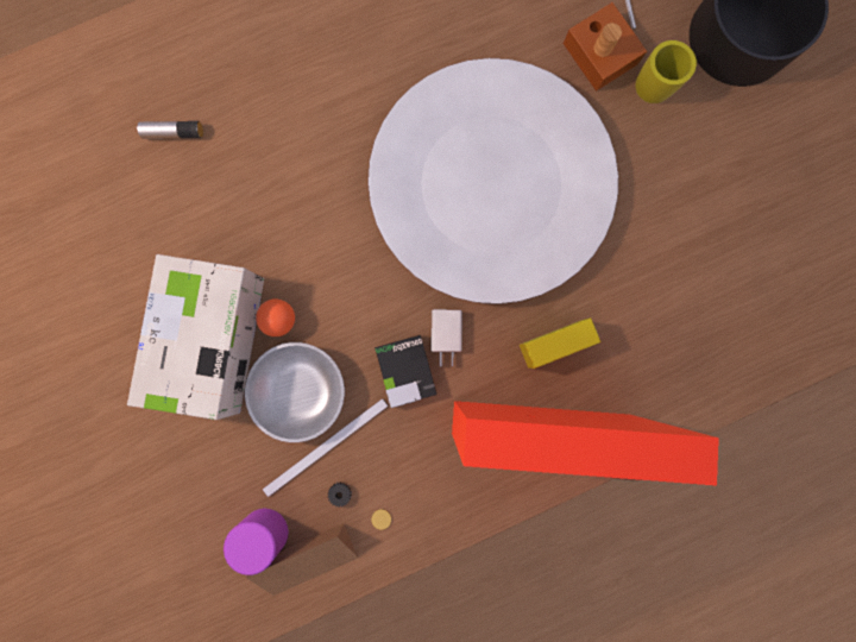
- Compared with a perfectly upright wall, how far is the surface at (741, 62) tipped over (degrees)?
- 1°.
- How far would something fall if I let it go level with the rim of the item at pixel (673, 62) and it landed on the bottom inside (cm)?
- 4.3 cm.
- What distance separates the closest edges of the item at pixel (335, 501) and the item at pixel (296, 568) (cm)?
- 1.9 cm.
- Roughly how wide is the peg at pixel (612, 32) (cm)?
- 2.0 cm.
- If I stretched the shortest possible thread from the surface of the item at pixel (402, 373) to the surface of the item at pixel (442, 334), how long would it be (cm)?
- 0.7 cm.
